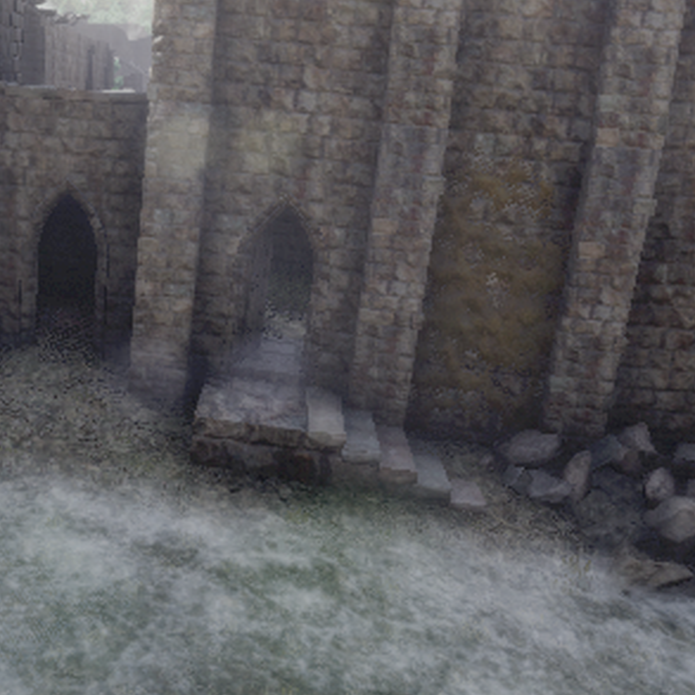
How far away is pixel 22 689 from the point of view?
10.5m

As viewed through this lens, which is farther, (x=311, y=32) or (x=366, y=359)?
(x=366, y=359)

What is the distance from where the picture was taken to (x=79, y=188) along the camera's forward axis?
16.8 meters

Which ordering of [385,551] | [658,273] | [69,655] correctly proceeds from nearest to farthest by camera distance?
1. [69,655]
2. [385,551]
3. [658,273]

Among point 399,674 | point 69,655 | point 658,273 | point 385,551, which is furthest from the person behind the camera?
point 658,273

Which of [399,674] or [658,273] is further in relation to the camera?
[658,273]

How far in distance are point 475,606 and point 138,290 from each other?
8.97 meters

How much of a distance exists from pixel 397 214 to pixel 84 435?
8.09m

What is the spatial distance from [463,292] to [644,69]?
5695 mm

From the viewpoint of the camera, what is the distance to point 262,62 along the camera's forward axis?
15479 mm

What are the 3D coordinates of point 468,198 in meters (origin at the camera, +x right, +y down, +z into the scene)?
(2.48, -3.28, 16.64)

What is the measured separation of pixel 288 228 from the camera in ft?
85.2

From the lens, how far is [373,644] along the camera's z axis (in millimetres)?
12921

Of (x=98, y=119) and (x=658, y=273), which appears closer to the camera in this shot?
(x=98, y=119)

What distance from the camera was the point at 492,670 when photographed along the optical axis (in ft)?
43.0

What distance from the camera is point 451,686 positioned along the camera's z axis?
12579 mm

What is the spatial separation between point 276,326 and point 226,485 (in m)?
6.77

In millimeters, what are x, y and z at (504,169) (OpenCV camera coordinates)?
(3215, -3864, 16558)

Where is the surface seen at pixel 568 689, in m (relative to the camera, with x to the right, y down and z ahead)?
(3.18, 5.07, 13.20)

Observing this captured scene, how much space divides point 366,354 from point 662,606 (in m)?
6.93

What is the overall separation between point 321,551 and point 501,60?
10.4m

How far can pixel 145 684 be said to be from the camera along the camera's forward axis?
11.1 m

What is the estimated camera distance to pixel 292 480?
1591 cm
